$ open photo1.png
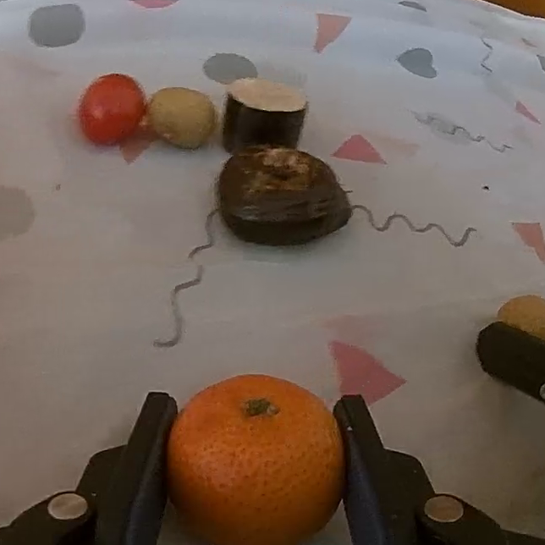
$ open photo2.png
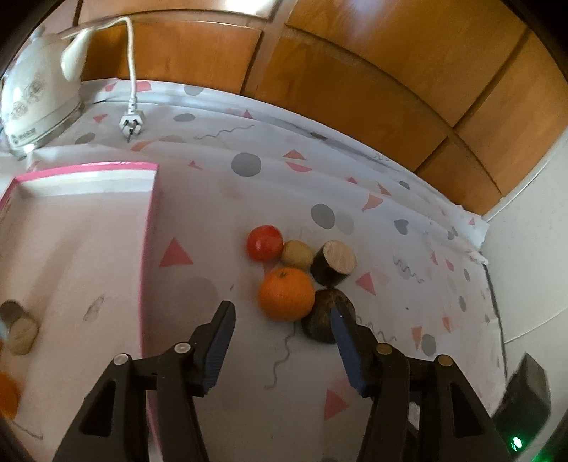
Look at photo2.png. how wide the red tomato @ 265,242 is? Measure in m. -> It measures about 0.029 meters.
